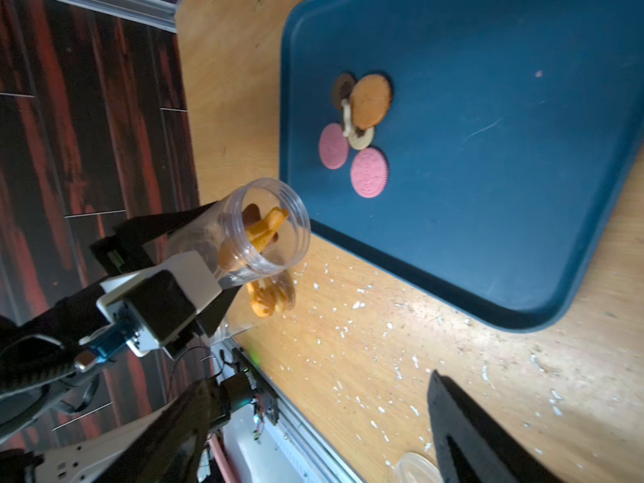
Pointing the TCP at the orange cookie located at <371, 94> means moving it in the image up.
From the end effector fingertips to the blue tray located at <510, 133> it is 18 centimeters.
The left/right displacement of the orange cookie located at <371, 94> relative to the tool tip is 5 centimeters to the right.
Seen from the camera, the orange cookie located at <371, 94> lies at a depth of 23 centimeters.
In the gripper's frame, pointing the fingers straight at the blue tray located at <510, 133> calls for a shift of 12 centimeters to the right and 7 centimeters up.
